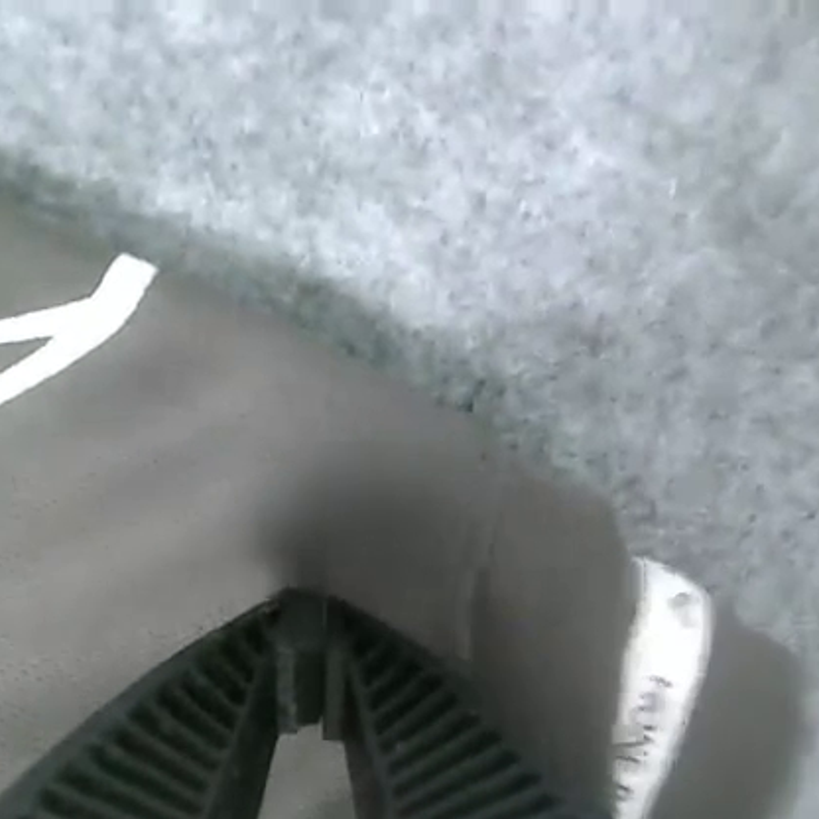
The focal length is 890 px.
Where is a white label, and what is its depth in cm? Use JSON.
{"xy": [656, 690], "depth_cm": 13.9}
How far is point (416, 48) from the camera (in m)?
0.11
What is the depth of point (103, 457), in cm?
12.5
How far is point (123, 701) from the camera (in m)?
0.10
